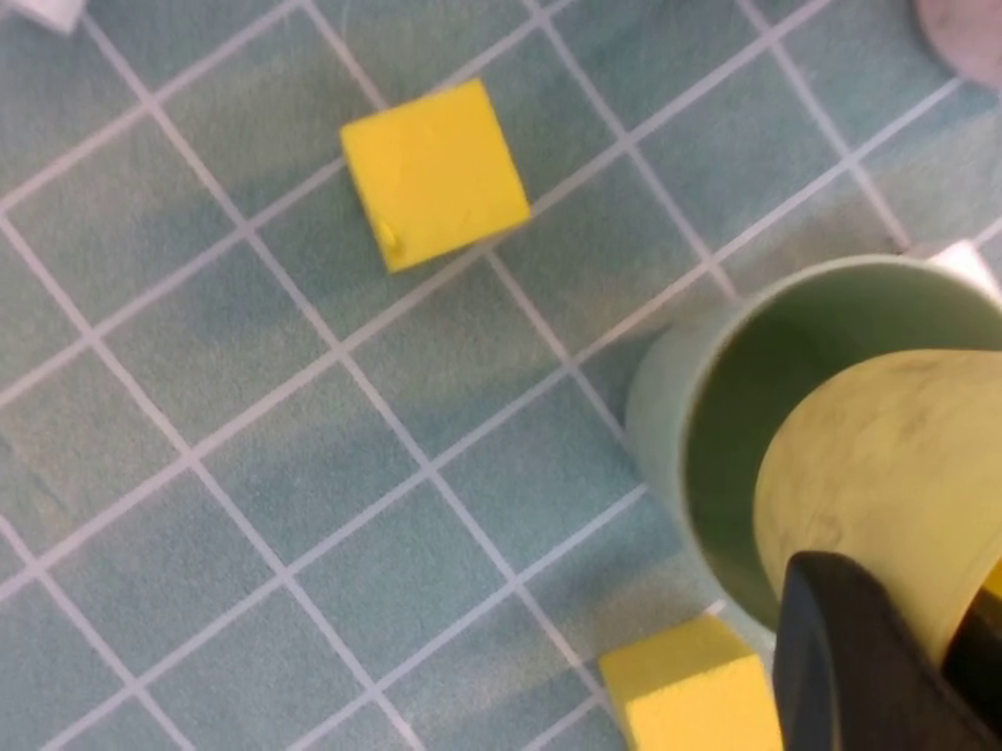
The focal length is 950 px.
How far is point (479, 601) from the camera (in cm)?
25.9
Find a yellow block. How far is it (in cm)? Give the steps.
Position in the image: (429, 160)
Edge pixels: (362, 201), (507, 146)
Size in the image = sqrt((507 - 362)^2 + (201 - 146)^2) = 155 px
Real size: about 3.6 cm
Distance = focal length * real size / size in the image = 950 * 3.6 / 155 = 22.1 cm
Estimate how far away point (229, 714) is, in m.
0.253
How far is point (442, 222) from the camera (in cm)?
22.0
